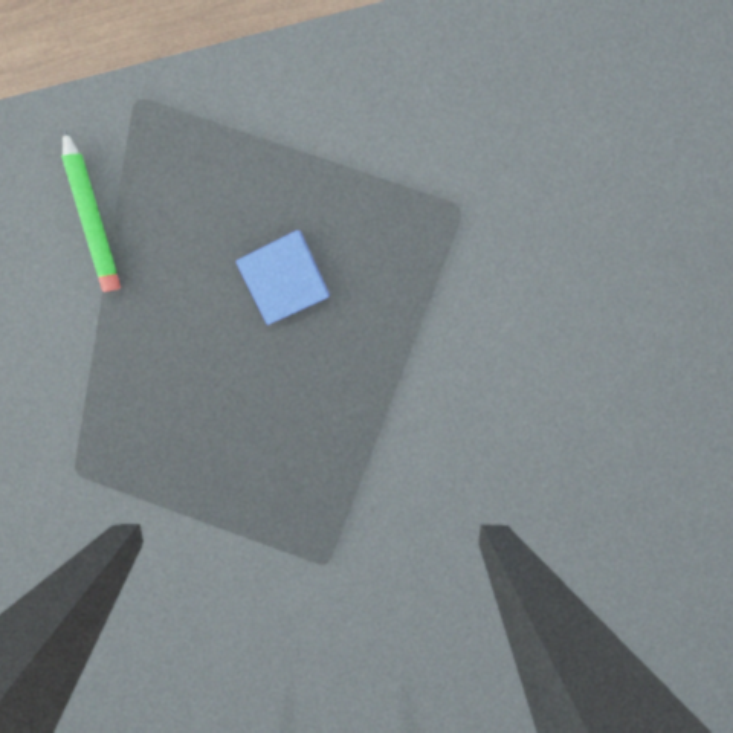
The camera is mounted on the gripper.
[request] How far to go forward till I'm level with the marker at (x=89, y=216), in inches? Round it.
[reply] approximately 11 inches
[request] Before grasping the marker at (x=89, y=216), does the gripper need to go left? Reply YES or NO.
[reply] YES
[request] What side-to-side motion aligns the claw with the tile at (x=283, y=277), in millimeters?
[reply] left 40 millimeters
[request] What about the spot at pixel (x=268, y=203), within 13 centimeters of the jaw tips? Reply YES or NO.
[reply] NO
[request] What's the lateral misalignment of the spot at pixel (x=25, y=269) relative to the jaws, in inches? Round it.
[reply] left 11 inches
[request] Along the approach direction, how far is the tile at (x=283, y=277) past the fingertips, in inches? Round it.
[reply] approximately 11 inches
